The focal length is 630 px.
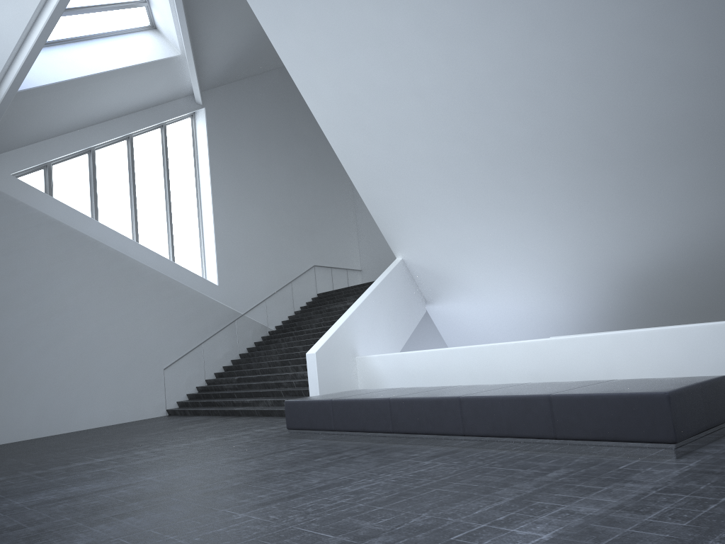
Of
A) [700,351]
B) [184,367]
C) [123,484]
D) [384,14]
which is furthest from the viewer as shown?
[184,367]

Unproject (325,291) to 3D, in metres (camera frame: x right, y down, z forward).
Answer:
(-1.46, 0.76, 24.60)

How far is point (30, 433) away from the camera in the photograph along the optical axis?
1412 centimetres

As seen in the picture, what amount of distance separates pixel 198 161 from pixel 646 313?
14.1m

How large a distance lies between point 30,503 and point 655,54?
940 centimetres

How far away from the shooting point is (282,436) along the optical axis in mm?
9788

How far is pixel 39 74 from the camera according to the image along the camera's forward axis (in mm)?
13795

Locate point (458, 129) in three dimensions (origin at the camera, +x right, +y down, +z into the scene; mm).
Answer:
(1851, -2753, 12116)

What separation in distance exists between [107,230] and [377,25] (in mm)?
9537

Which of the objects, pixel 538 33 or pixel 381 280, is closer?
pixel 538 33

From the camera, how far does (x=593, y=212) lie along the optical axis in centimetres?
1193

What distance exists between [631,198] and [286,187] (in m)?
14.7

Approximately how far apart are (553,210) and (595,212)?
864mm

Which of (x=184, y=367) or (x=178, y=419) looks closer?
(x=178, y=419)

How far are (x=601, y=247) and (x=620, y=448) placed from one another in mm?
7673

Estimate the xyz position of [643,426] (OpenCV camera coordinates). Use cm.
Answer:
(248, 136, 553)

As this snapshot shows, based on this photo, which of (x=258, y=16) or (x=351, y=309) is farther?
(x=351, y=309)

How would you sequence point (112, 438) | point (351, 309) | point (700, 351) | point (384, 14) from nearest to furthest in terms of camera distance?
point (700, 351) < point (384, 14) < point (112, 438) < point (351, 309)

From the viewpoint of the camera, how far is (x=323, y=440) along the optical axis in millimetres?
8889

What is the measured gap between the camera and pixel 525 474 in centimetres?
535

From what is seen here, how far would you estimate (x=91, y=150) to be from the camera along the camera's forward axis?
17.2 metres

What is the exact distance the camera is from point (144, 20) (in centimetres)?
1674

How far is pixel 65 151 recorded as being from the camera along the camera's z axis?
1594 centimetres
